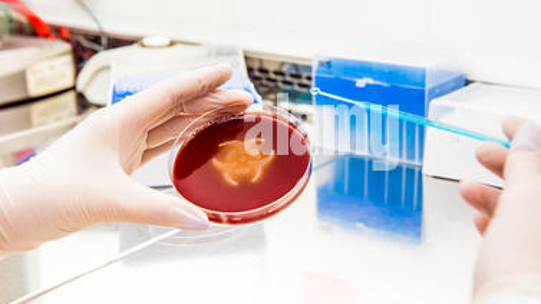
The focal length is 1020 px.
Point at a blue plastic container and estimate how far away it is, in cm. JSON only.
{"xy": [380, 92], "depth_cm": 89.0}
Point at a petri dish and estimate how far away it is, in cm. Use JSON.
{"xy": [241, 164], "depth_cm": 65.7}
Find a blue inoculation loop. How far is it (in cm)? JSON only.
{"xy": [472, 134], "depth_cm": 55.9}
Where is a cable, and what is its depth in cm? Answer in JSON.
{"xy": [89, 12], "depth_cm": 129.9}
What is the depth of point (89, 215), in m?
0.661
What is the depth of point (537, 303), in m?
0.505
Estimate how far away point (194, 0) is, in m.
1.186
